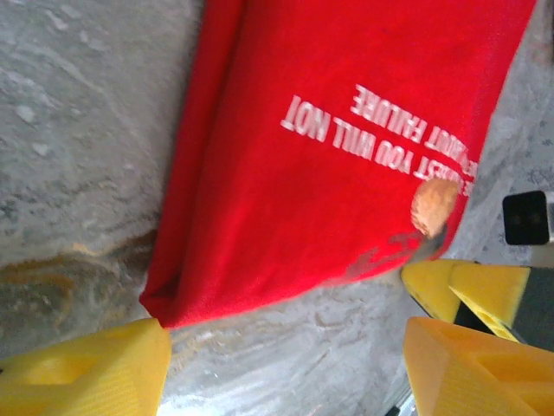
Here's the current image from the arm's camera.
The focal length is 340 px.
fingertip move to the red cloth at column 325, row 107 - 0 inches to the right / 2 inches up / 1 inch forward
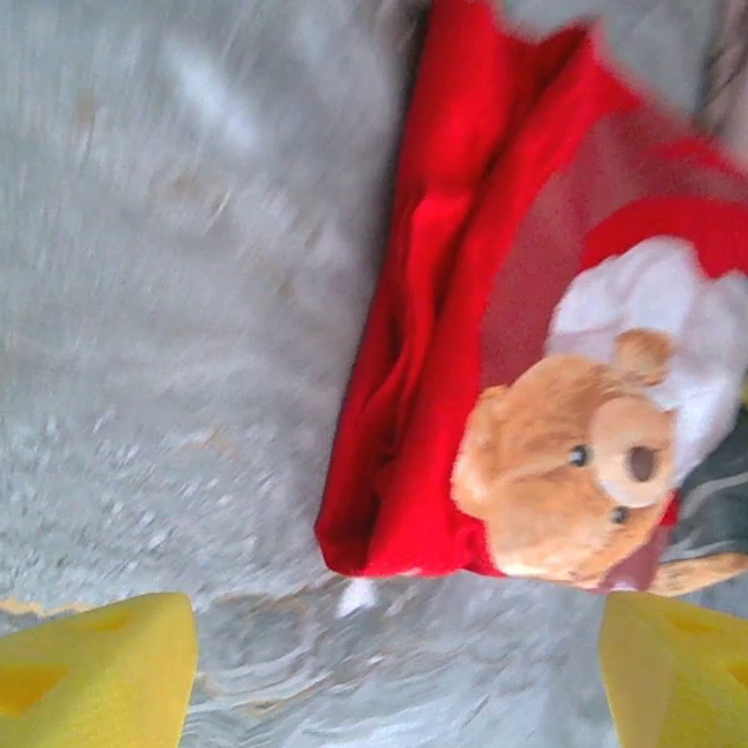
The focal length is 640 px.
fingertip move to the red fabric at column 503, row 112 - 1 inch to the right / 3 inches up / 7 inches forward
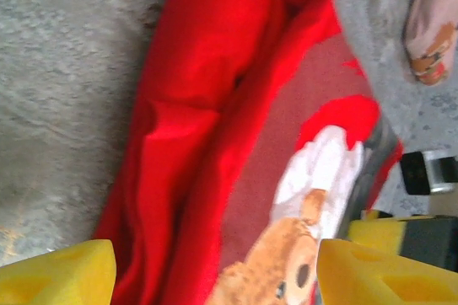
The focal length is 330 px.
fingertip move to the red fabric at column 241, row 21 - 0 inches to the right / 2 inches up / 2 inches forward
